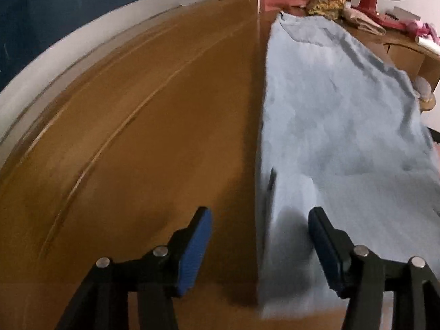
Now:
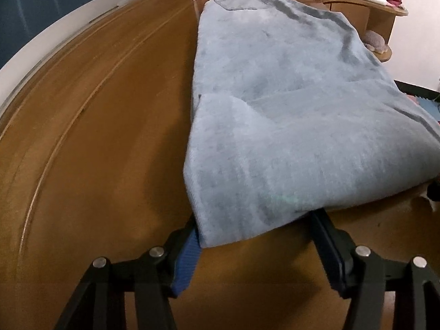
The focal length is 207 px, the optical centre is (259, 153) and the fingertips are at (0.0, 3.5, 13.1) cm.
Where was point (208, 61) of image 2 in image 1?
[276, 111]
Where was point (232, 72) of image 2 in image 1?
[299, 136]
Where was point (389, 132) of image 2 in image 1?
[426, 245]
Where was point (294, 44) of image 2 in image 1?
[358, 106]
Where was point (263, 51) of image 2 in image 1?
[329, 109]
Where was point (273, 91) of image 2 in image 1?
[335, 166]
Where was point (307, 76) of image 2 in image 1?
[369, 154]
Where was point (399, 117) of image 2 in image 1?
[437, 224]
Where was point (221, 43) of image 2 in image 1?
[288, 86]
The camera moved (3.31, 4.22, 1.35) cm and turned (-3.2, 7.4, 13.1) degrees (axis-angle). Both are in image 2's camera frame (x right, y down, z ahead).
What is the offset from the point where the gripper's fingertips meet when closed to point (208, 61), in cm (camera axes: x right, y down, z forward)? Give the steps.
Match in image 1: (276, 111)
Lens distortion: too large to triangulate
Estimated depth ≈ 20.1 cm
Right of the camera ≈ -5.5 cm
Down from the camera ≈ -9.9 cm
Offset = (right, down, depth) - fingertips = (-5.5, -9.9, 20.1) - (0.0, 3.5, 13.1) = (-5.5, -13.4, 7.0) cm
Between the fingers? no
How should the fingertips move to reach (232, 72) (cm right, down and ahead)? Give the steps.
Match in image 1: (299, 136)
Lens distortion: too large to triangulate
Estimated depth ≈ 18.9 cm
Right of the camera ≈ -2.6 cm
Down from the camera ≈ -7.8 cm
Offset = (right, down, depth) - fingertips = (-2.6, -7.8, 18.9) - (0.0, 3.5, 13.1) = (-2.6, -11.3, 5.8) cm
Between the fingers? no
